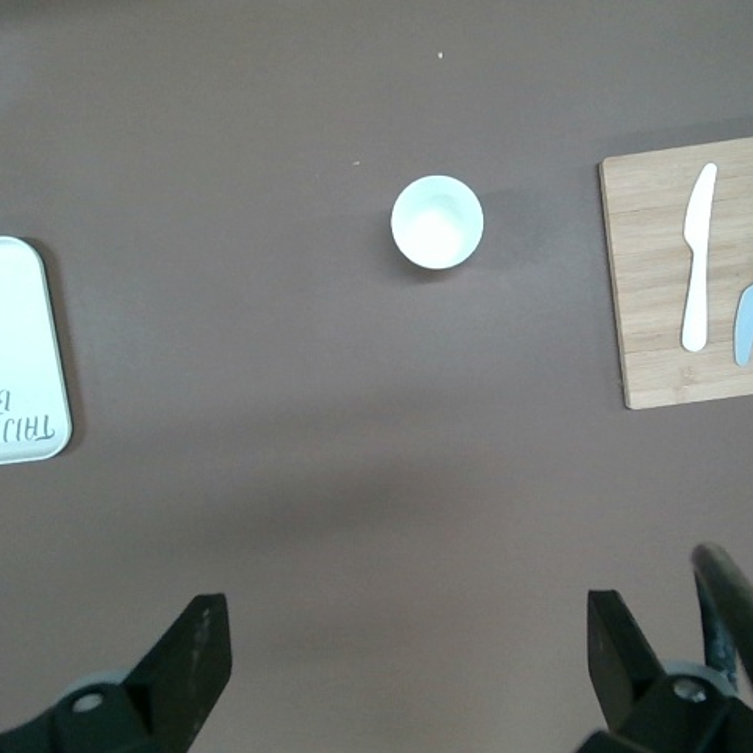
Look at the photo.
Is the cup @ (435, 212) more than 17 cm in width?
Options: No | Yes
No

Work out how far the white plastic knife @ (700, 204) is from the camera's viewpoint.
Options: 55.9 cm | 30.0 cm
55.9 cm

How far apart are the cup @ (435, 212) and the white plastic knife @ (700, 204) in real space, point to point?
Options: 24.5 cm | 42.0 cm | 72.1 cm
24.5 cm

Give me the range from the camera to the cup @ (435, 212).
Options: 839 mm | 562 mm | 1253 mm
562 mm

